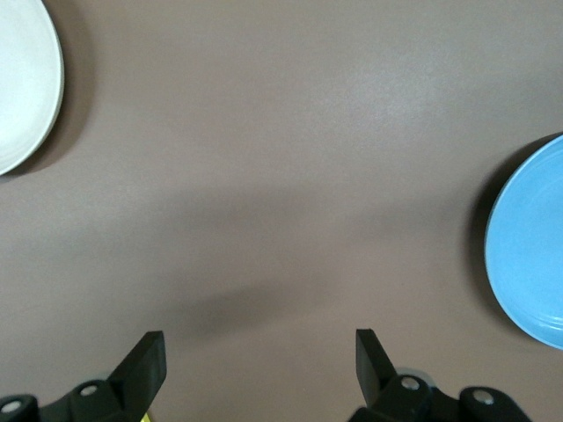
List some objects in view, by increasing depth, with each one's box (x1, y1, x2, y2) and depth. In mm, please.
1. white plate: [0, 0, 63, 174]; 291 mm
2. blue plate: [485, 136, 563, 349]; 298 mm

